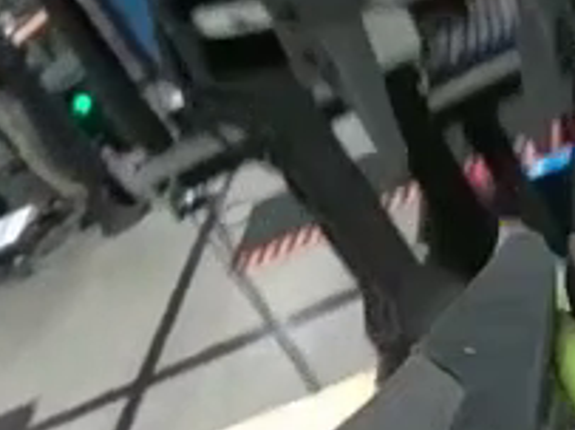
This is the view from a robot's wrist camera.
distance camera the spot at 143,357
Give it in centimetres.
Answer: 323.7 centimetres
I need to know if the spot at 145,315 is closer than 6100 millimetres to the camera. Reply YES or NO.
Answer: YES
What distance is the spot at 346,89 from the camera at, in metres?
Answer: 0.311 metres
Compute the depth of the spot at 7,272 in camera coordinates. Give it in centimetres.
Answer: 469.8 centimetres
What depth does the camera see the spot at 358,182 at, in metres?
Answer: 0.650 metres
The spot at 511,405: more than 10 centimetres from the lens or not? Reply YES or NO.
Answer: NO
